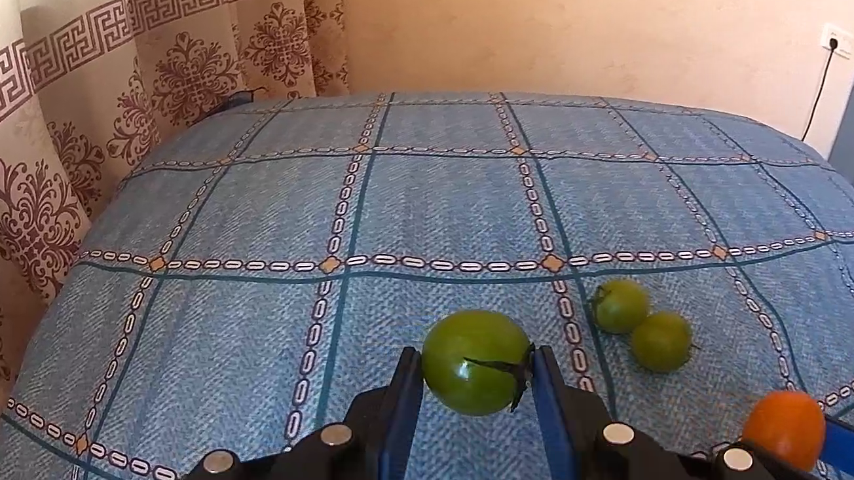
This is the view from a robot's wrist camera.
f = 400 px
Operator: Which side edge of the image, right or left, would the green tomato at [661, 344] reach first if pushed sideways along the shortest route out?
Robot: right
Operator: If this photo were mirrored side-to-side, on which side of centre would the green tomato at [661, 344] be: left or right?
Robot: left
